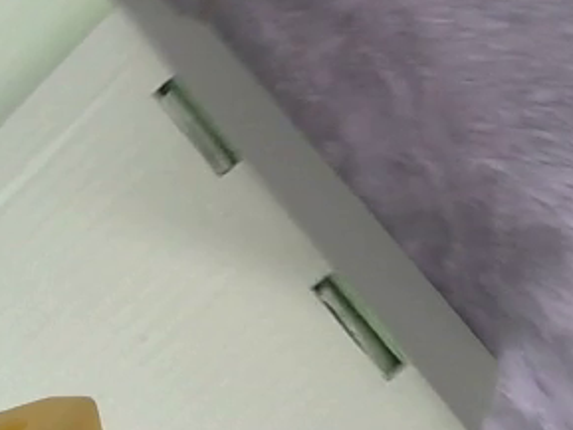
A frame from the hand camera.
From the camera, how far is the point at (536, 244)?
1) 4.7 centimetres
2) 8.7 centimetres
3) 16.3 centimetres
3) 16.3 centimetres

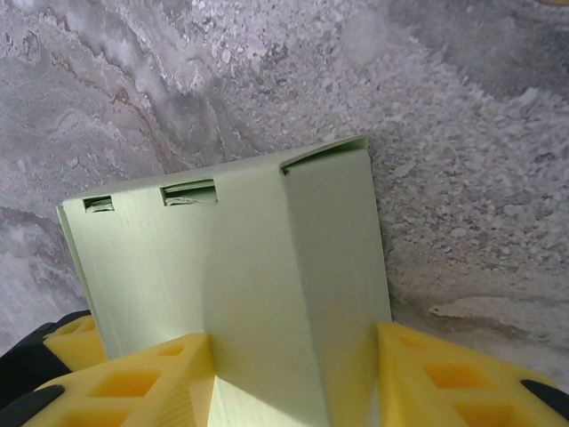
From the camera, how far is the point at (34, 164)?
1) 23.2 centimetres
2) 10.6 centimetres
1) 23.2 centimetres

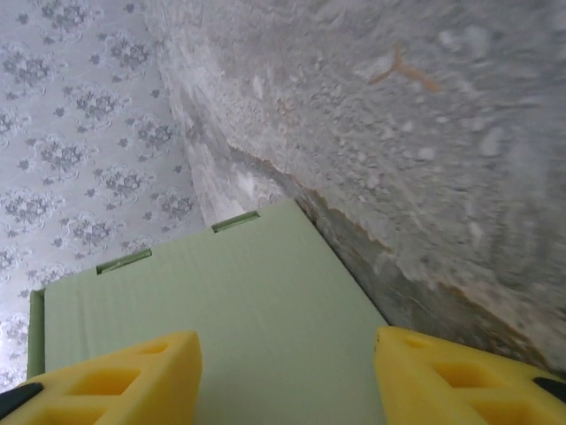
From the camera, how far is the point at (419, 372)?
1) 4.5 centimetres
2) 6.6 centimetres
2) 6.6 centimetres

